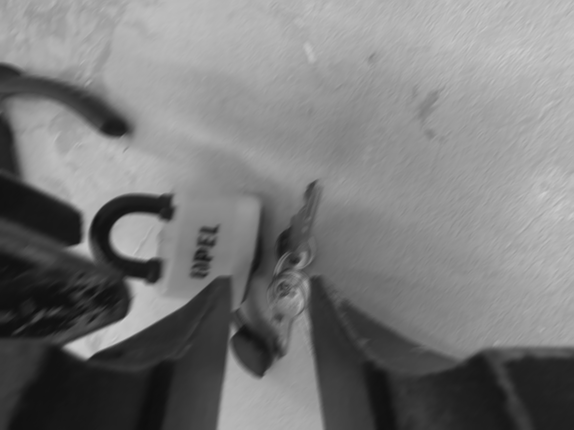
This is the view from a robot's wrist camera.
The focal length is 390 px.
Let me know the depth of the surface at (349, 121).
159mm or so.
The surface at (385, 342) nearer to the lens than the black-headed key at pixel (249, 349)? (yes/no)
yes
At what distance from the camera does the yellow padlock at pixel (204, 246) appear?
It's 165mm away.
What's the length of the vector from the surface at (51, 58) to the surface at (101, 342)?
My estimate is 177mm.
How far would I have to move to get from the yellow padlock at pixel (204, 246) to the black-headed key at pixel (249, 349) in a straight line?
I'd say 55mm.
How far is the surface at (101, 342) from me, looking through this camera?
238mm from the camera.
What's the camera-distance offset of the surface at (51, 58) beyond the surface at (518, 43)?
The surface at (51, 58) is 98mm farther back.
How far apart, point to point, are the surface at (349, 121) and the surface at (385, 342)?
My estimate is 100mm.
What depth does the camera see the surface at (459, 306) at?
148mm or so.
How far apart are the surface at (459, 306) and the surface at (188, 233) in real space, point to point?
Straight line: 111mm.
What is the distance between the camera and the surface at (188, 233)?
Depth: 163mm.
